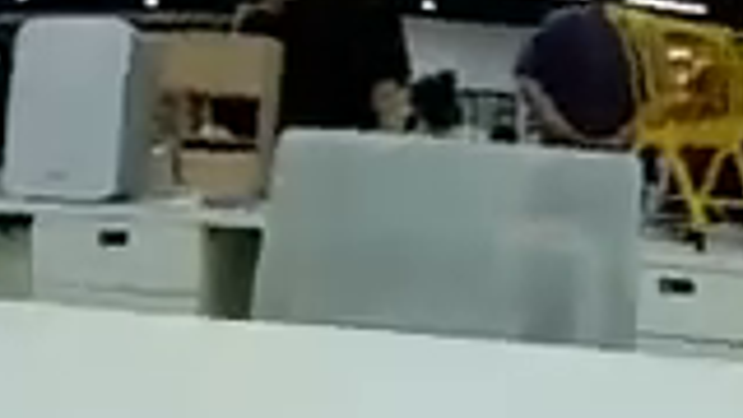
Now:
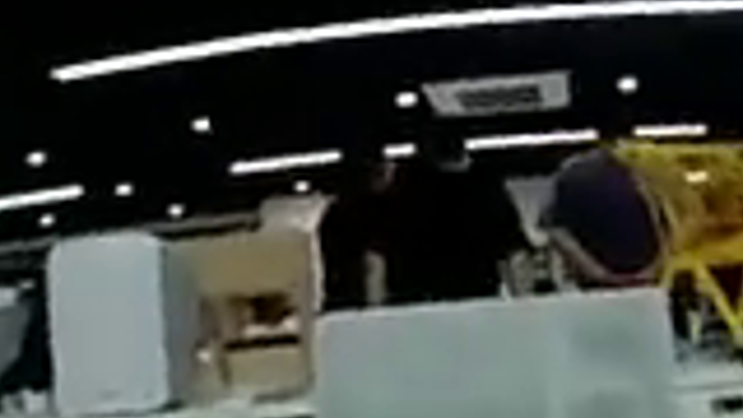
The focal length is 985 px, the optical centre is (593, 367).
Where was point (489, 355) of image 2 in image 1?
[449, 196]
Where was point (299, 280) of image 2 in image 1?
[265, 89]
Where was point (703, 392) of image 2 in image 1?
[654, 269]
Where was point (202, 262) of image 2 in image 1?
[170, 55]
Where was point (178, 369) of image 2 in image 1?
[130, 160]
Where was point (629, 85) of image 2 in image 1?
out of view
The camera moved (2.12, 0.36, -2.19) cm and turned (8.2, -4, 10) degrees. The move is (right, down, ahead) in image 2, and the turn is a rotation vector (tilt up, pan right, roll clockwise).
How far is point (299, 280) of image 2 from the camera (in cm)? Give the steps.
In image 1: (265, 89)
Lens distortion: too large to triangulate
Estimated depth ≈ 287.8 cm
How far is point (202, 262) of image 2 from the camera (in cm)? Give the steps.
In image 1: (170, 55)
Lens distortion: too large to triangulate
Estimated depth ≈ 264.0 cm
